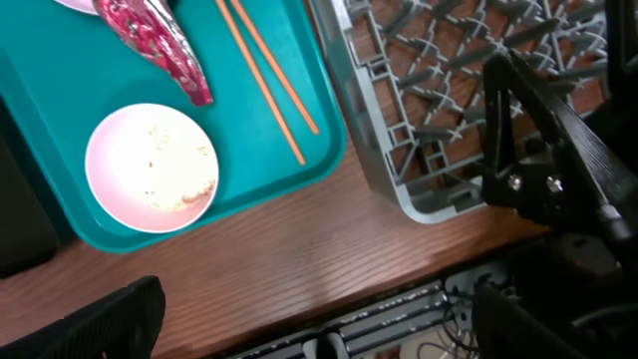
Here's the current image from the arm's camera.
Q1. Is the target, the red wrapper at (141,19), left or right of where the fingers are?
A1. Left.

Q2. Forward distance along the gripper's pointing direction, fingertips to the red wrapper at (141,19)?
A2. Around 9.5 in.

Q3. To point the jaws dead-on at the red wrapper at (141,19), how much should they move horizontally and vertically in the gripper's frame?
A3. 6.1 in left, then 3.0 in up.

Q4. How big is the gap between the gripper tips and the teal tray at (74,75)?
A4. Around 14.3 in.

